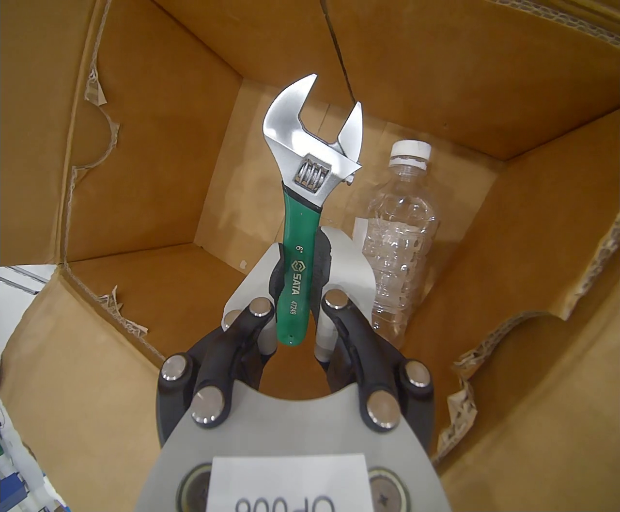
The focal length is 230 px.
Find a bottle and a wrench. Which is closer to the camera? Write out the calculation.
Bottle: at (403, 221), depth ≈ 17.9 cm
Wrench: at (313, 166), depth ≈ 10.2 cm
Compare the depths: 10.2 < 17.9
Closer to the camera: wrench
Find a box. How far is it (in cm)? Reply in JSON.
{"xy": [141, 176], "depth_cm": 22.8}
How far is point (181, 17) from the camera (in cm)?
17.3
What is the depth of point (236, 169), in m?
0.29
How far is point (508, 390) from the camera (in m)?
0.09
